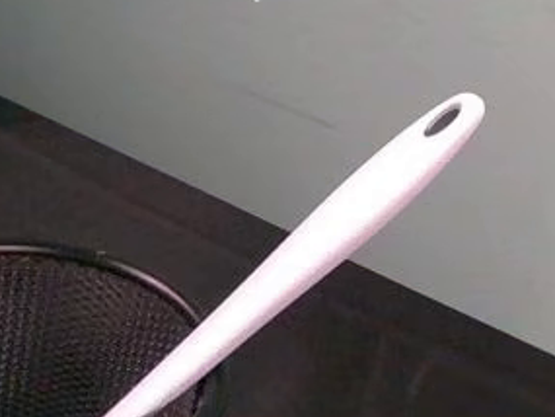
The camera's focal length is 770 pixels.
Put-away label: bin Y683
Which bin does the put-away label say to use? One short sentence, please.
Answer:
The label says to use bin Y683.
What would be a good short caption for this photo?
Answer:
White utensil handle by dark mesh
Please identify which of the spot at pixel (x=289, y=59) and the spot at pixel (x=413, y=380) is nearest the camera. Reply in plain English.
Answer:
The spot at pixel (x=413, y=380) is the nearer one.
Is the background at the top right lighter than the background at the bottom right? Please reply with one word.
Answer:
Yes
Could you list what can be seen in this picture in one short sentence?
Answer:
There is a white utensil handle with a hole in its end, a rounded dark mesh object with a rim, a dark surface and a plain grey area.
